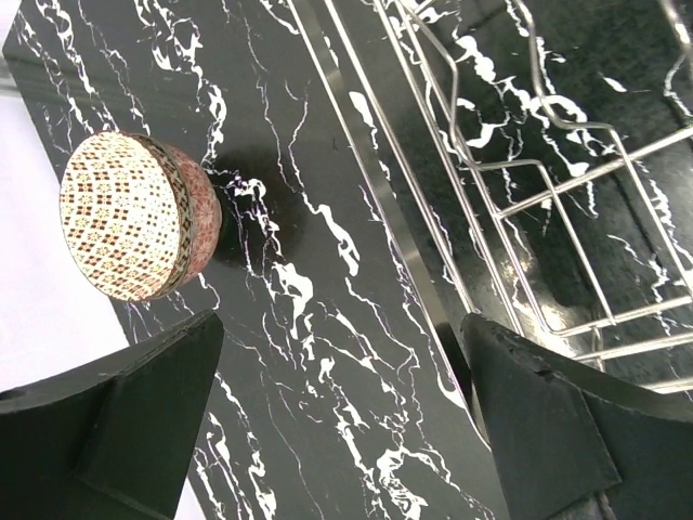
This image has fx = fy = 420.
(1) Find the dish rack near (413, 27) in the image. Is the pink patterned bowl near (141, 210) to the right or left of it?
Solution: left
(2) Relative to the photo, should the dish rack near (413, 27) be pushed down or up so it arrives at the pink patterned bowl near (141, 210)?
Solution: down
